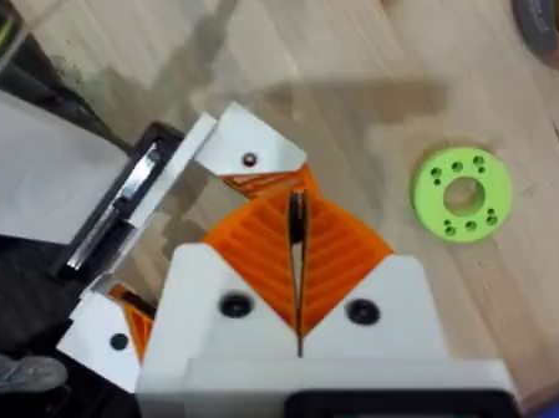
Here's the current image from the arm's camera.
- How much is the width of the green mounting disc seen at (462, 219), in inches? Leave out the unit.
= 3.5
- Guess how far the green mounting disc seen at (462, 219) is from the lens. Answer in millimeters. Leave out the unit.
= 417
